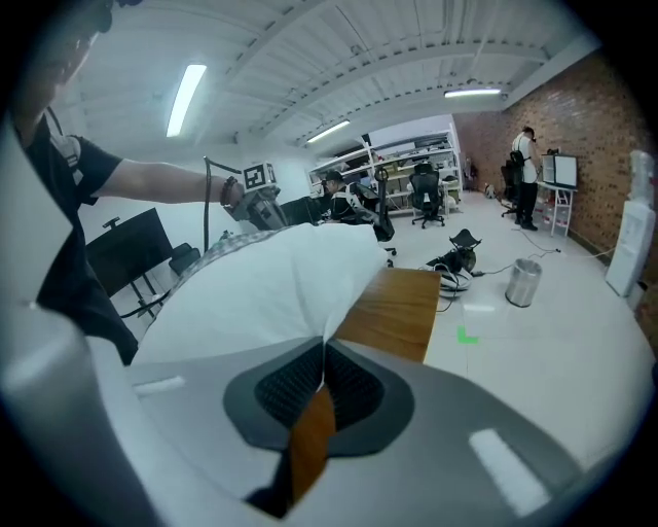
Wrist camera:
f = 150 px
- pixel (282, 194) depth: 3.4 meters
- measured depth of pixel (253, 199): 0.4 meters
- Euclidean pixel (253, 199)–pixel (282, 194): 3.4 meters
